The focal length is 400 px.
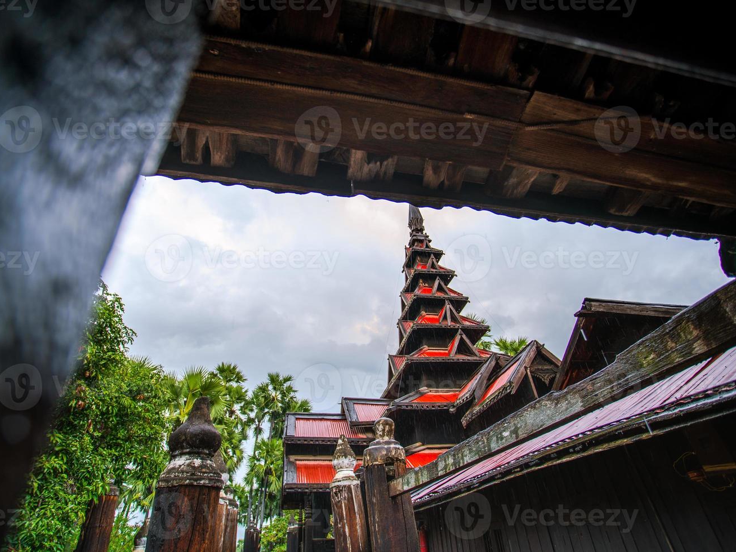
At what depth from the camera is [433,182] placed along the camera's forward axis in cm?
272

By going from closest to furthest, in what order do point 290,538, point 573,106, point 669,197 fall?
point 573,106 < point 669,197 < point 290,538

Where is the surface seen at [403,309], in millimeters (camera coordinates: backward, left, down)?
(-19963, -1726, 1637)

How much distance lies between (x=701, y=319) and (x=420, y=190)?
5.42 feet

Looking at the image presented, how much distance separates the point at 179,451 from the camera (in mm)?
2135

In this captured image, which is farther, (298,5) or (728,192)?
(728,192)

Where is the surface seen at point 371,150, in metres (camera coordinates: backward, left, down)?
(-2.30, -0.02, -0.72)

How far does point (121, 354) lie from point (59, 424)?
1865 mm

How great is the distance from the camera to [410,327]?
57.7 feet

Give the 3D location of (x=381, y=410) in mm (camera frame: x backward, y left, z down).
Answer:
(-16305, -528, 5415)

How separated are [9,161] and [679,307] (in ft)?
28.6

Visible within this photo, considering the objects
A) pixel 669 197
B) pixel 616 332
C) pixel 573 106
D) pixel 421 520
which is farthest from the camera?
pixel 421 520

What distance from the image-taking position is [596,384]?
206 centimetres

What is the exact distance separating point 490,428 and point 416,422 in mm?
11561

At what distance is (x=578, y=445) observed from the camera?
3.89 m

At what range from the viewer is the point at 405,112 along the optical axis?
2.15 meters

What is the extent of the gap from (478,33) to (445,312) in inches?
643

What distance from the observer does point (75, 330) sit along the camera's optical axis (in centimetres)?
40

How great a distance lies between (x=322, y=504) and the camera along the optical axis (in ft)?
44.7

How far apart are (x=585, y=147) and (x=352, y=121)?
1418 mm

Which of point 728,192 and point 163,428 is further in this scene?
point 163,428

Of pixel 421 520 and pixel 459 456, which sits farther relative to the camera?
pixel 421 520

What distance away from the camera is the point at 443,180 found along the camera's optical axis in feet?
8.96
